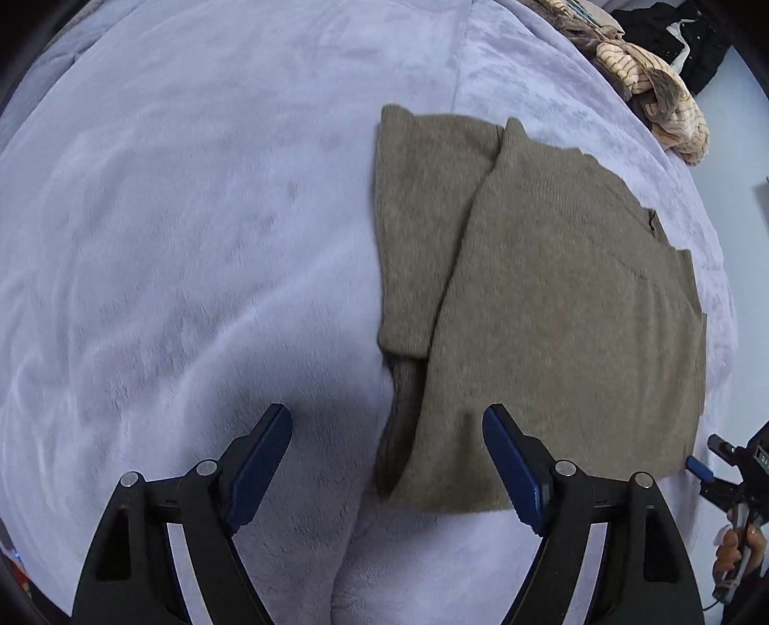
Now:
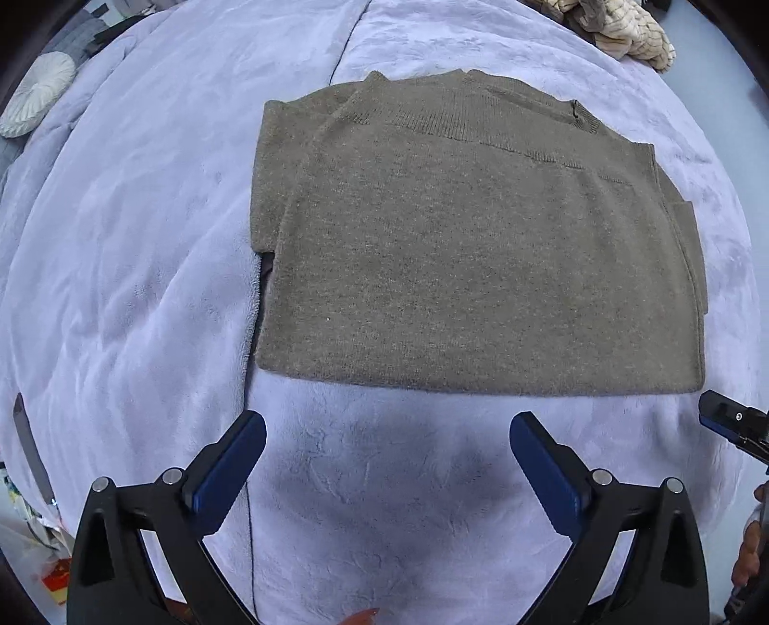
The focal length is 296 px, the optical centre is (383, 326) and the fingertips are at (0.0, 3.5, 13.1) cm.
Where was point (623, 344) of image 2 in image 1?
[657, 445]
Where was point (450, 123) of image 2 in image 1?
[586, 218]
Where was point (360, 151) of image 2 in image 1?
[523, 231]
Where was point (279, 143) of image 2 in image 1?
[412, 179]
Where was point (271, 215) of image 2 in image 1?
[422, 299]
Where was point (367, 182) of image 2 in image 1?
[530, 276]
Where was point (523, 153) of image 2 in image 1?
[629, 267]
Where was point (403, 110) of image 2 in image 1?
[552, 187]
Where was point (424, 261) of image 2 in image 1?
[569, 382]
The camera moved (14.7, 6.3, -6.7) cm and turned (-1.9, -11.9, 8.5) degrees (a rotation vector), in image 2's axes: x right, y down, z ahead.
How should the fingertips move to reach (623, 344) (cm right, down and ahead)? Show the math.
Same point in image 1: (657, 445)
Lens distortion: too large to triangulate
Depth ~ 20.8 cm
Right of the camera ~ 22.4 cm
Down from the camera ~ 1.6 cm
Offset = (right, down, depth) - fingertips = (22.4, 1.6, 20.8) - (0.0, 3.5, 13.1) = (22.4, -1.9, 7.7) cm
Between the fingers? no
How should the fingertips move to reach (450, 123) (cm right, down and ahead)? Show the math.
Same point in image 1: (586, 218)
Lens distortion: too large to triangulate
Depth ~ 23.5 cm
Right of the camera ~ 6.6 cm
Down from the camera ~ -19.9 cm
Offset = (right, down, depth) - fingertips = (6.6, -19.9, 23.5) - (0.0, 3.5, 13.1) = (6.6, -23.4, 10.4) cm
Between the fingers? no
